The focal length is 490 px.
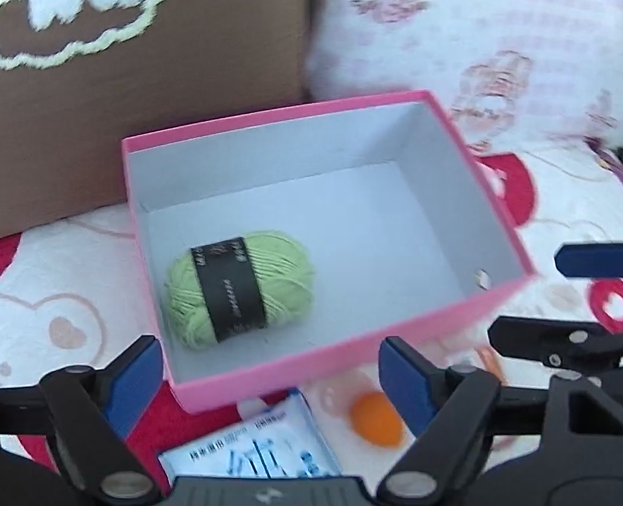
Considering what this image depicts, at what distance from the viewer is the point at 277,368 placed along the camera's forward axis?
11.99 inches

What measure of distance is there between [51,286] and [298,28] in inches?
12.54

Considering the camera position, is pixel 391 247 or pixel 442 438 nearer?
pixel 442 438

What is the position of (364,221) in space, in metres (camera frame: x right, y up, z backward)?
(0.053, 0.032, -0.486)

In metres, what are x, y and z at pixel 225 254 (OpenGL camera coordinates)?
(-0.065, -0.002, -0.363)

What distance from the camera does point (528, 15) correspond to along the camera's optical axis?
42.3 centimetres

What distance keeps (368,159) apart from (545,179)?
24.4cm

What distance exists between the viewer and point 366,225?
484 mm

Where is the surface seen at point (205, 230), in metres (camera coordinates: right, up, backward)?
(-0.101, 0.021, -0.452)

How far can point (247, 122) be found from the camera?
1.284ft

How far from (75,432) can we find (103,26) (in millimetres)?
319

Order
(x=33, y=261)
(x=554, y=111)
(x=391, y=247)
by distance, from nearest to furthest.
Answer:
1. (x=33, y=261)
2. (x=391, y=247)
3. (x=554, y=111)

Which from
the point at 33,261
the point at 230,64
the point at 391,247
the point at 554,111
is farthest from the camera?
the point at 554,111

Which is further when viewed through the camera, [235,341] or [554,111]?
[554,111]

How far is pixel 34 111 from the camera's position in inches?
12.57

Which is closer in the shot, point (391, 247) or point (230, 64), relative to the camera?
point (230, 64)

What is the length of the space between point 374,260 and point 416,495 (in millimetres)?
410

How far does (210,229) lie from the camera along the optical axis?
0.45m

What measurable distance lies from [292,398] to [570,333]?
262mm

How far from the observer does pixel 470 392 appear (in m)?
0.09

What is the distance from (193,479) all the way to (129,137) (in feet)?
1.17

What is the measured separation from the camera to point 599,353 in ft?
0.45

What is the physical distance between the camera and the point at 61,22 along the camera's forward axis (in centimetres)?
28.7
